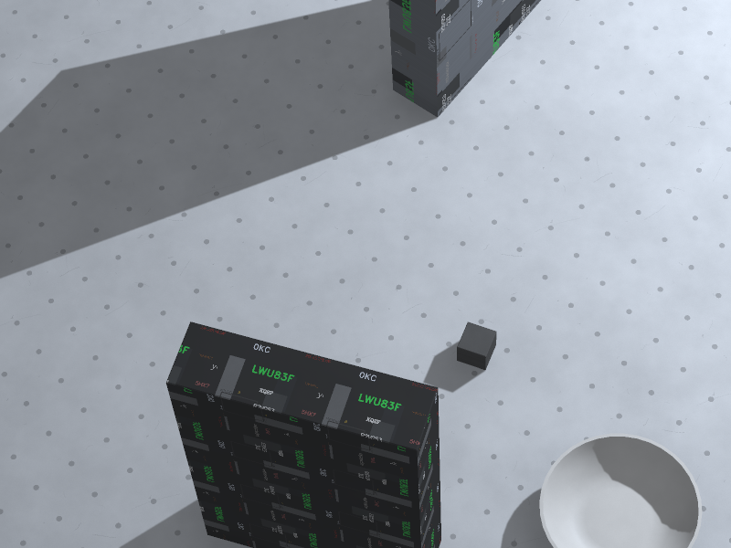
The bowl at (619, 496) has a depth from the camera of 6.3 feet.
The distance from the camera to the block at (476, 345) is 6.4 feet.
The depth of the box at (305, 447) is 5.5 feet.
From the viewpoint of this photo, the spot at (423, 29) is 6.6 feet away.
